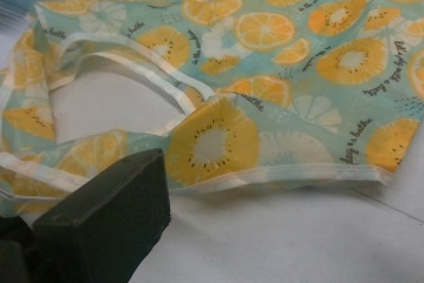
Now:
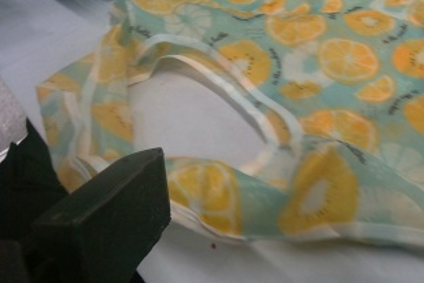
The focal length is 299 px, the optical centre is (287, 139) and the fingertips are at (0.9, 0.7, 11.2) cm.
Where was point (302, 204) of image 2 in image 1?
[196, 152]
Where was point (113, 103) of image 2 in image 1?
[32, 107]
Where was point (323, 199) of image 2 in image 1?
[223, 149]
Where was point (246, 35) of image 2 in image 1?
[162, 21]
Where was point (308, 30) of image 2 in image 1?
[224, 8]
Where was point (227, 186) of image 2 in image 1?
[118, 146]
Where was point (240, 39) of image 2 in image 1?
[157, 26]
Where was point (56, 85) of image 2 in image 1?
out of view
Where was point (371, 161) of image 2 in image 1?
[270, 108]
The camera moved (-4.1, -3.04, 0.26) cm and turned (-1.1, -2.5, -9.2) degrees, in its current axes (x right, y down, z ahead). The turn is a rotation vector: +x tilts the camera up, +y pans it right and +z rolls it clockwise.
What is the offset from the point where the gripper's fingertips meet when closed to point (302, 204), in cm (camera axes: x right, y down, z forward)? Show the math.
Match in image 1: (196, 152)
Lens distortion: small
With the camera's turn undone = (196, 152) rotated by (1.1, 2.5, 9.2) degrees = (210, 133)
Parallax in x = 210 − 302 = -92 px
Pixels from centre = 210 − 287 = -77 px
Depth = (focal length × move right − pixels from centre × move ahead) ÷ parallax = (299 × (-4.1) − (-77) × 0.26) ÷ (-92) = (-1225.9 − (-20.02)) ÷ (-92) = -1205.88 ÷ (-92) = 13.1 cm
Right of the camera = (x − centre x) × depth ÷ focal length = (302 − 287) × 13.1 ÷ 299 = 0.7 cm
Down from the camera = (y − centre y) × depth ÷ focal length = (204 − 139) × 13.1 ÷ 299 = 2.8 cm
From the fingertips = (right, down, depth) − fingertips = (0.7, 2.8, 13.1) − (0.9, 0.7, 11.2) = (-0.2, 2.1, 1.9) cm
Between the fingers? no
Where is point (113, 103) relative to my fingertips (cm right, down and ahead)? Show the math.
Match in image 1: (32, 107)
Lens distortion: small
With the camera's turn undone = (32, 107) rotated by (1.1, 2.5, 9.2) degrees = (61, 64)
Parallax in x = 61 − 113 = -52 px
Pixels from centre = 61 − 287 = -226 px
Depth = (focal length × move right − pixels from centre × move ahead) ÷ parallax = (299 × (-4.1) − (-226) × 0.26) ÷ (-52) = (-1225.9 − (-58.76)) ÷ (-52) = -1167.14 ÷ (-52) = 22.4 cm
Right of the camera = (x − centre x) × depth ÷ focal length = (113 − 287) × 22.4 ÷ 299 = -13.0 cm
Down from the camera = (y − centre y) × depth ÷ focal length = (103 − 139) × 22.4 ÷ 299 = -2.7 cm
From the fingertips = (right, down, depth) − fingertips = (-13.0, -2.7, 22.4) − (0.9, 0.7, 11.2) = (-13.9, -3.4, 11.2) cm
Between the fingers? no
